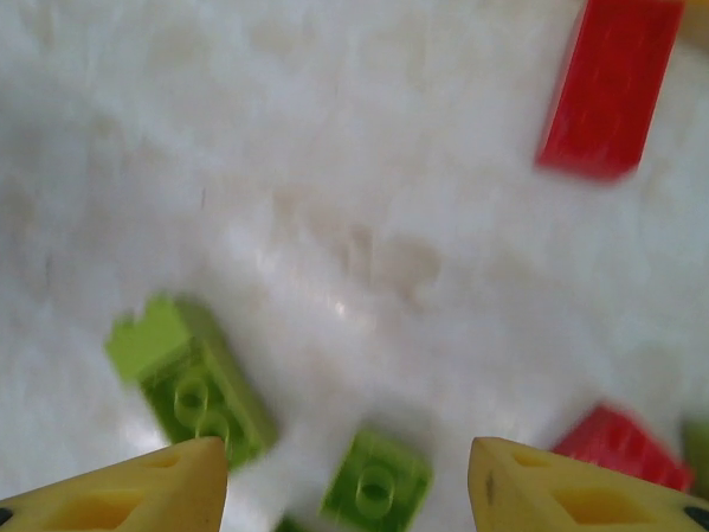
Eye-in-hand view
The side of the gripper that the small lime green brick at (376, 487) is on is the right.
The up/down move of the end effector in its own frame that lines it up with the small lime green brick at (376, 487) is 6.3 centimeters down.
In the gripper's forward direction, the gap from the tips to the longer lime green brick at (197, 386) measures 7.3 centimeters.
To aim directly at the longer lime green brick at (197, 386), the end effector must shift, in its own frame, down.
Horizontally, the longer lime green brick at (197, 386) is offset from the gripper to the left.
